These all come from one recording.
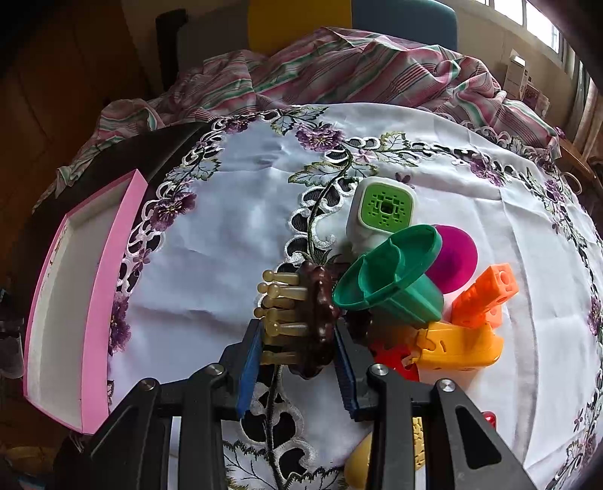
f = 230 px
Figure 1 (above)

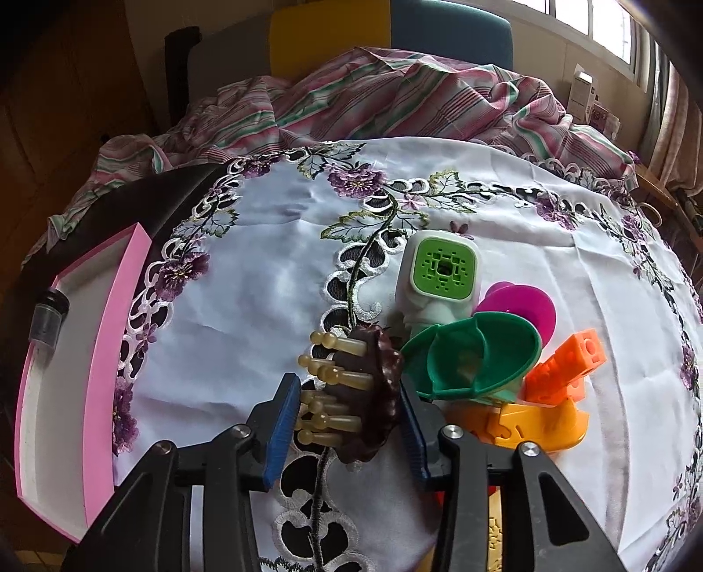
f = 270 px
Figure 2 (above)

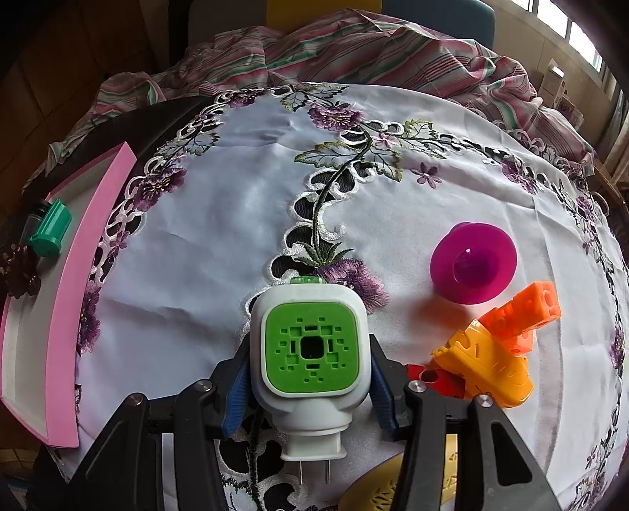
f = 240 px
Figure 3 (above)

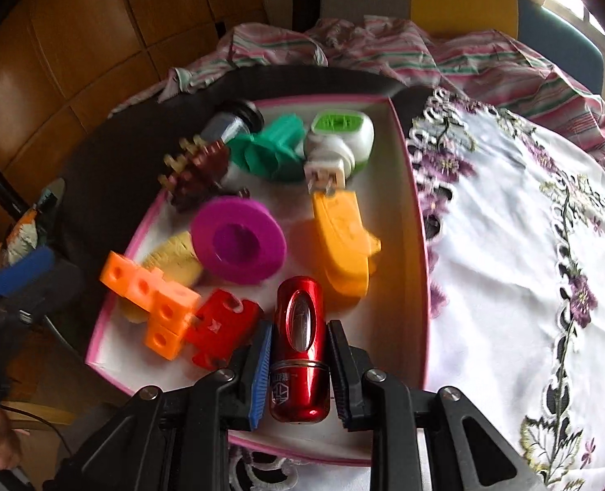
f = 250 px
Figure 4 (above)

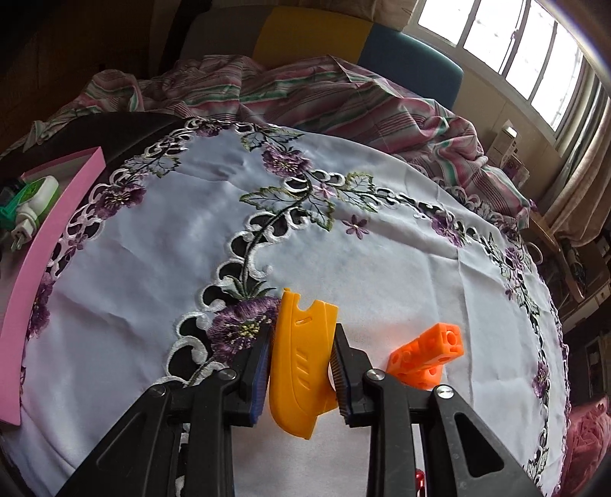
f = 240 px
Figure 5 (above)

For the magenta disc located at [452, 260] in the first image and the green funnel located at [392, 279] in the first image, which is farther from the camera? the magenta disc
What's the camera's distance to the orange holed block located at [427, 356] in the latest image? 114 mm
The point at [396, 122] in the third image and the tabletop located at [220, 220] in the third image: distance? 220 mm
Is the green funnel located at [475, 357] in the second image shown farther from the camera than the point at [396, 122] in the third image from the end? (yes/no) no
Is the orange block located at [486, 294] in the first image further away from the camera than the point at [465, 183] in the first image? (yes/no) no
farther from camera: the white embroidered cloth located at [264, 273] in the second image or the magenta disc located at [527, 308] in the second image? the white embroidered cloth
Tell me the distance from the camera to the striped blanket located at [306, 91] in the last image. 441 mm
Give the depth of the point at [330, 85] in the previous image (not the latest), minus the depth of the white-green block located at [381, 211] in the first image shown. 202 mm
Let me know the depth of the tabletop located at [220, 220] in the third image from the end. 163 mm
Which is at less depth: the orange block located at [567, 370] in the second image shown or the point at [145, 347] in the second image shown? the orange block located at [567, 370] in the second image shown
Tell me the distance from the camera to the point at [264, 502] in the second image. 111 mm
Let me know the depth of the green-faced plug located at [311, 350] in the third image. 89 mm
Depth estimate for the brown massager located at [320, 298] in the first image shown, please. 105 mm
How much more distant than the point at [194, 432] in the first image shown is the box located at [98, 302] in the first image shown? 95 mm
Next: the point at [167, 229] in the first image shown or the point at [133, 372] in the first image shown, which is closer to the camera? the point at [133, 372] in the first image shown
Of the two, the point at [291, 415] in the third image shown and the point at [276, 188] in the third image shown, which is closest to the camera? the point at [291, 415] in the third image shown
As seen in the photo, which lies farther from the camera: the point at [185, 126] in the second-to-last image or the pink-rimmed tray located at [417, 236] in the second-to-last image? the point at [185, 126] in the second-to-last image
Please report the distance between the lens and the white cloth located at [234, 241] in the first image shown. 193 mm
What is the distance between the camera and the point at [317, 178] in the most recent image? 264 mm
